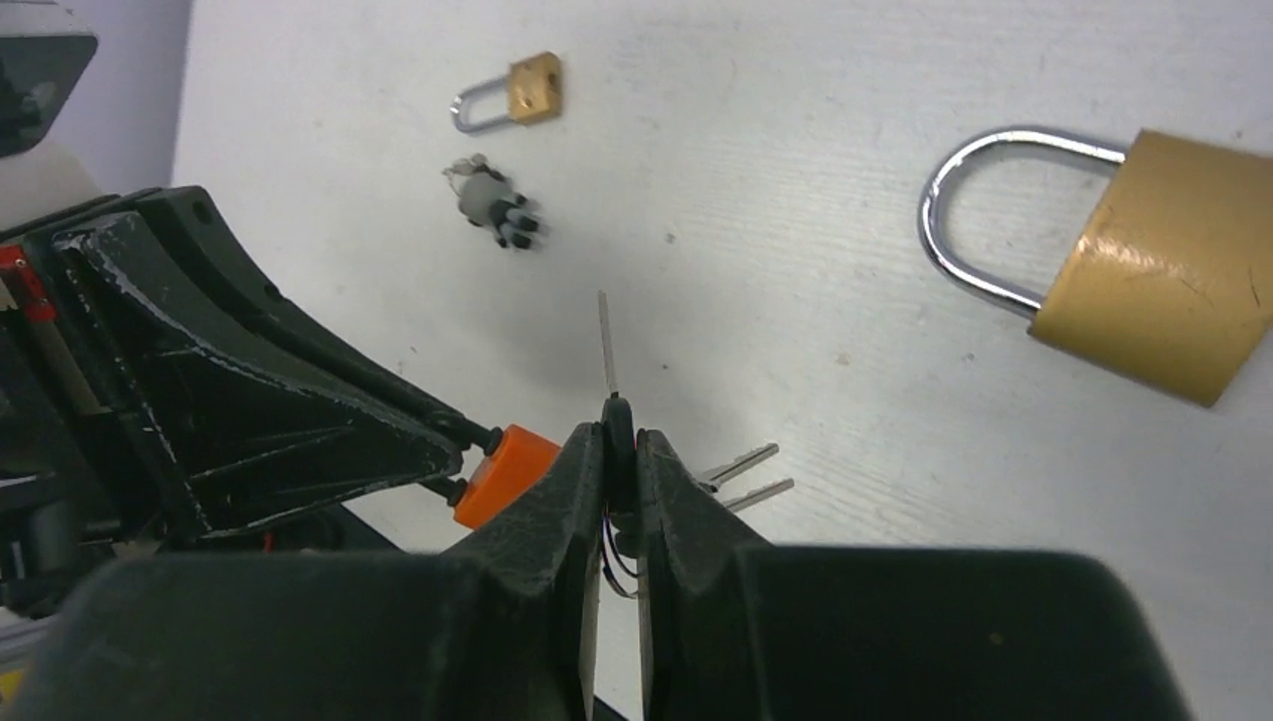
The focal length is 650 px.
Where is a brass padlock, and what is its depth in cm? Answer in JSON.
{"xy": [1152, 308], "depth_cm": 18.2}
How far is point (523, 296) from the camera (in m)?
0.34
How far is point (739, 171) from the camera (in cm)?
27.3
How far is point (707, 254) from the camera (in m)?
0.28
